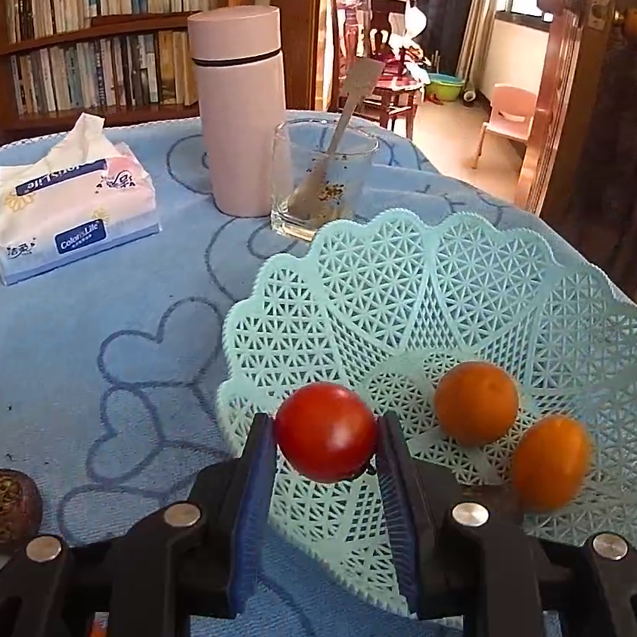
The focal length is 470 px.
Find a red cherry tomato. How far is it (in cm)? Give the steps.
Pixel: (324, 431)
Edge pixels: (289, 395), (364, 470)
Span in pixels = sqrt((364 - 289)^2 + (470 - 395)^2) = 106 px
Physical span ≈ 2.7 cm
Depth = focal length * physical span / span in pixels = 470 * 2.7 / 106 = 12.0 cm
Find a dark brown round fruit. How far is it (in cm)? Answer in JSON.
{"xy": [3, 509], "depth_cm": 14.6}
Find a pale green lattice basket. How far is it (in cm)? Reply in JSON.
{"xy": [406, 293], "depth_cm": 26.0}
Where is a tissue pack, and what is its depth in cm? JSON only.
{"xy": [69, 203], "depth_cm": 28.0}
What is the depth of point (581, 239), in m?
0.965
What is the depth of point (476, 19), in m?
3.584
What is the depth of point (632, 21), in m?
0.478
